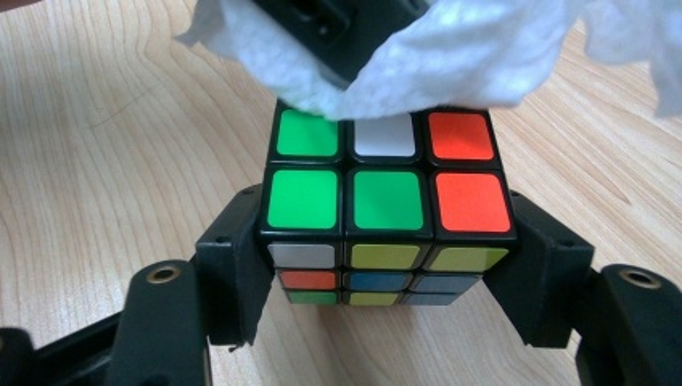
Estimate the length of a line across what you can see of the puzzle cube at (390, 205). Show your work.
Physical span ≈ 4.9 cm
Edge pixels: (263, 201), (511, 210)
Span in the image = √((511 − 263)² + (210 − 201)²) = 248 px
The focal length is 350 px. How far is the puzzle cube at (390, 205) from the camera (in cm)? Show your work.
Distance = focal length × physical span ÷ span in the image = 350 × 4.9 ÷ 248 = 6.9 cm
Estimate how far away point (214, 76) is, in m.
0.209
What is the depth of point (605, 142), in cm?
20.1
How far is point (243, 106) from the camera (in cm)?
19.7
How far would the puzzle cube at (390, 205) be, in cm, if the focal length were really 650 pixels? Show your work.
Distance = focal length × physical span ÷ span in the image = 650 × 4.9 ÷ 248 = 12.8 cm
